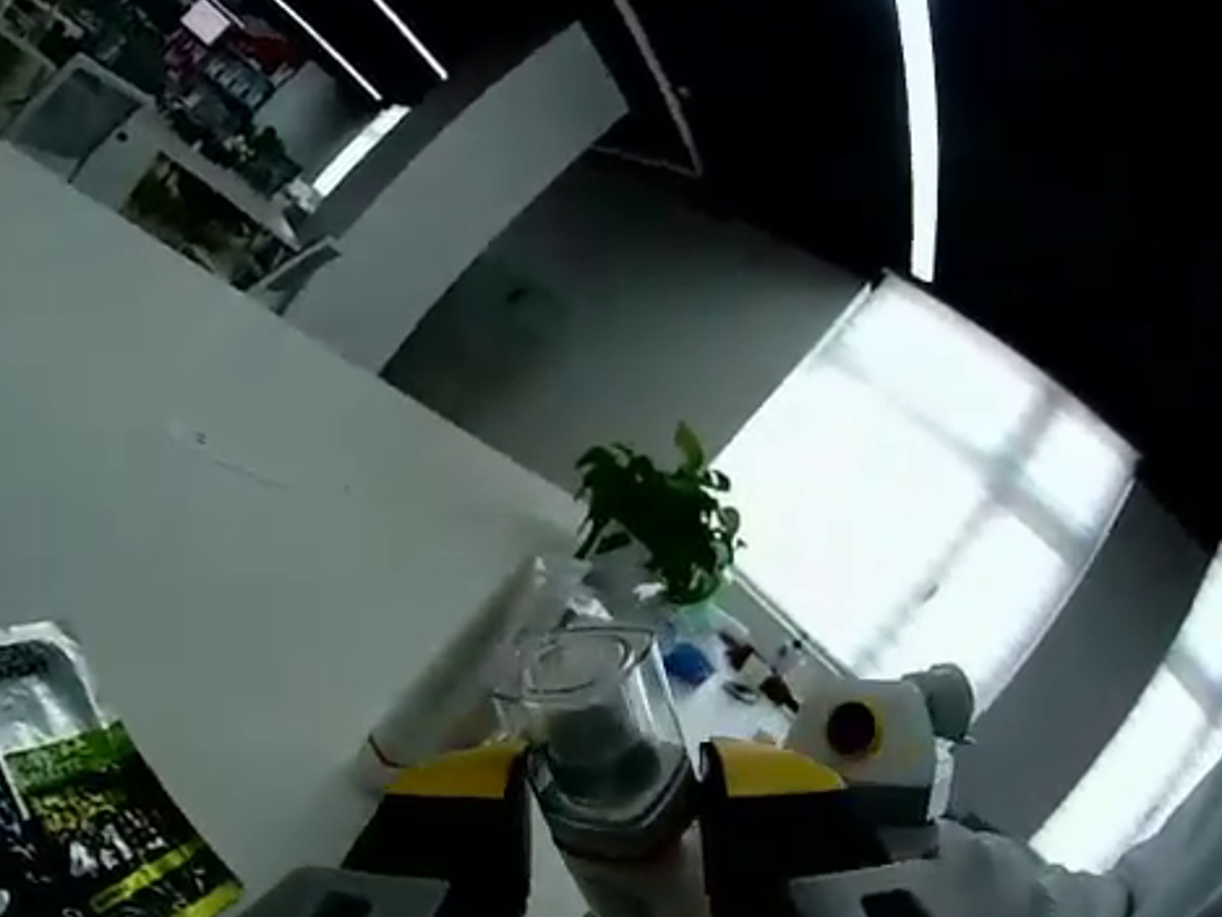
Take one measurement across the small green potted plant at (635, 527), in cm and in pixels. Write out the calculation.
Physical span ≈ 30.8 cm
Edge pixels: (580, 541), (727, 504)
Span in pixels = √((727 − 580)² + (541 − 504)²) = 152 px
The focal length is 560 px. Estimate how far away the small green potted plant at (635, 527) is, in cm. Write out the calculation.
Depth = focal length × physical span ÷ span in pixels = 560 × 30.8 ÷ 152 = 113.5 cm
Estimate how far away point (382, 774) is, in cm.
26.1
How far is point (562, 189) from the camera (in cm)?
375.4
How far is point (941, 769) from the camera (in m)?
0.185
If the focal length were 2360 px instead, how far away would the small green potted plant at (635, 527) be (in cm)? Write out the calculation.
Depth = focal length × physical span ÷ span in pixels = 2360 × 30.8 ÷ 152 = 478.2 cm
